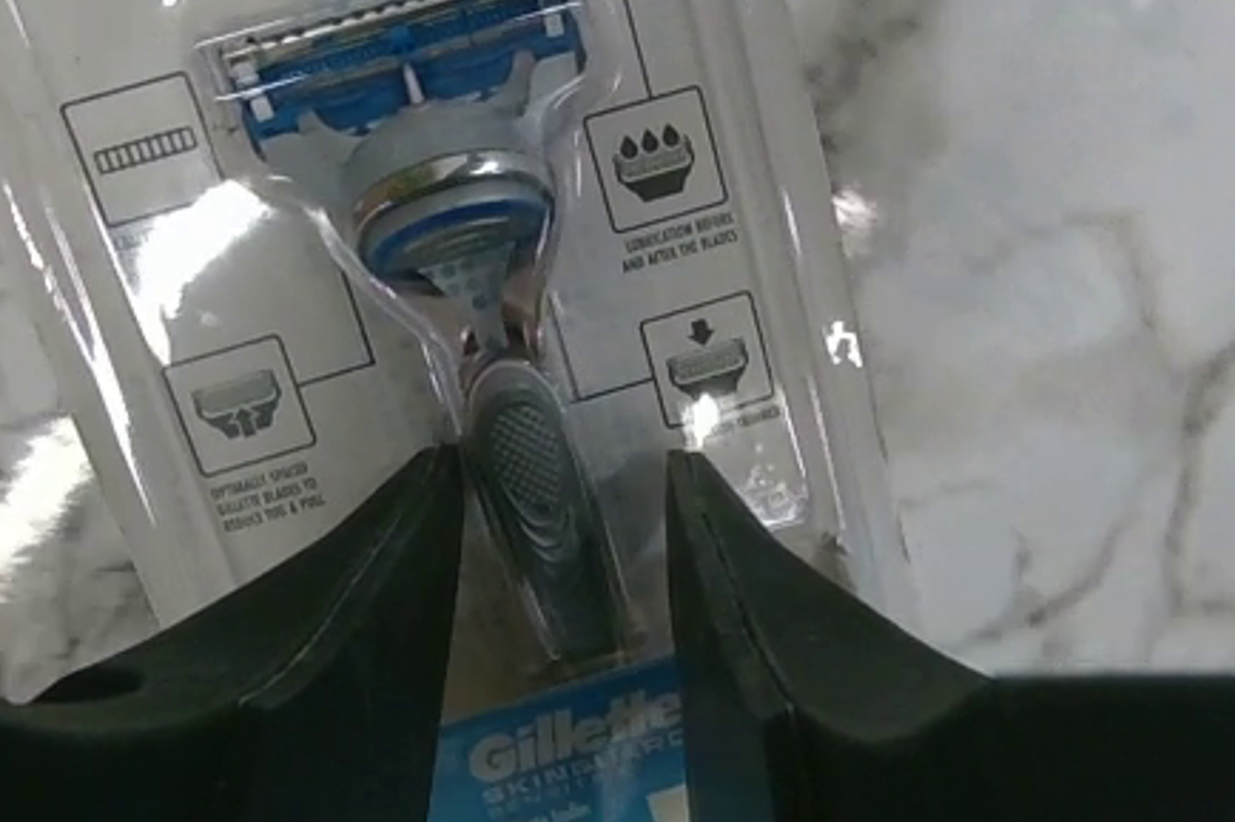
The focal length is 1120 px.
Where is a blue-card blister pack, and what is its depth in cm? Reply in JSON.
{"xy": [359, 58], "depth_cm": 13.6}
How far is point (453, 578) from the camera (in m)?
0.138
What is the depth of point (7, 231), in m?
0.138
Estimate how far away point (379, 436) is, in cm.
15.0
